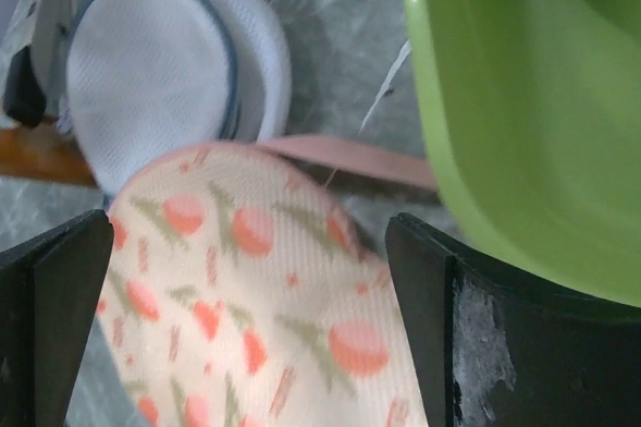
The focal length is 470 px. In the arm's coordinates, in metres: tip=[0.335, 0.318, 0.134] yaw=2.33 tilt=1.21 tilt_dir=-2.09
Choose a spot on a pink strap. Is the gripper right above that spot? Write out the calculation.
Pink strap: pixel (352, 158)
Where the gripper would land: (397, 244)
Offset right in the picture: about -0.014 m
Offset up in the picture: about 0.043 m
Picture right, in the arm's axes = (cos(yaw), sin(yaw)) = (cos(2.33), sin(2.33)) = (-0.688, 0.725)
Picture up, in the arm's axes = (-sin(yaw), cos(yaw)) = (-0.725, -0.688)
Move = offset right * picture right + offset up * picture up = -0.014 * (-0.688, 0.725) + 0.043 * (-0.725, -0.688) = (-0.022, -0.040) m
Target = tip + move = (0.335, 0.318) + (-0.022, -0.040) = (0.313, 0.278) m
Length of the move = sqrt((-0.022)^2 + (-0.040)^2) = 0.046 m
Lined up (within 0.02 m)? 0.046 >= 0.02, so no
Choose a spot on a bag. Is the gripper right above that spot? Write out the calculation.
Bag: pixel (254, 308)
Where the gripper would land: (397, 244)
Offset right in the picture: about -0.056 m
Offset up in the picture: about -0.031 m
Picture right, in the arm's axes = (cos(yaw), sin(yaw)) = (cos(2.33), sin(2.33)) = (-0.688, 0.725)
Picture up, in the arm's axes = (-sin(yaw), cos(yaw)) = (-0.725, -0.688)
Move = offset right * picture right + offset up * picture up = -0.056 * (-0.688, 0.725) + (-0.031) * (-0.725, -0.688) = (0.061, -0.019) m
Target = tip + move = (0.335, 0.318) + (0.061, -0.019) = (0.396, 0.299) m
Length of the move = sqrt(0.061^2 + (-0.019)^2) = 0.064 m
Lined up (within 0.02 m)? 0.064 >= 0.02, so no
